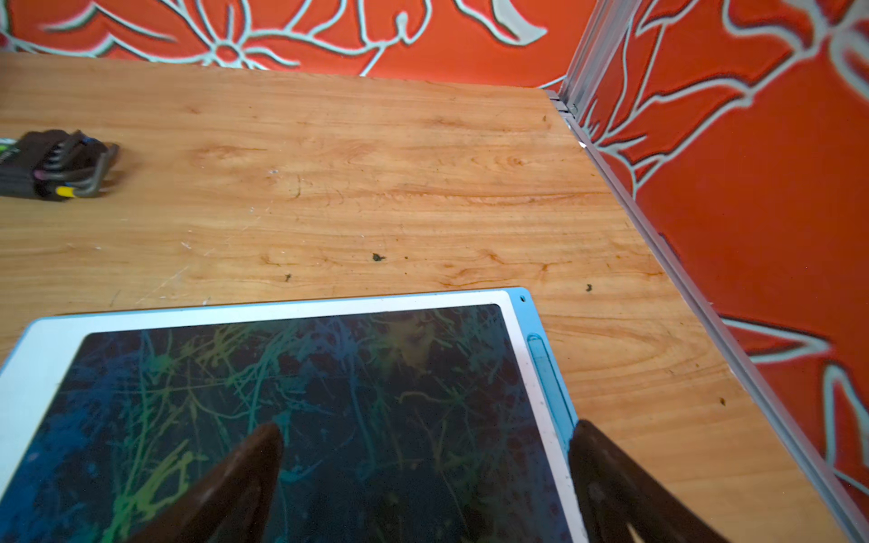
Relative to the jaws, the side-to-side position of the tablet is 0.9 cm left.
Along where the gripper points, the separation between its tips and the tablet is 5.4 cm.
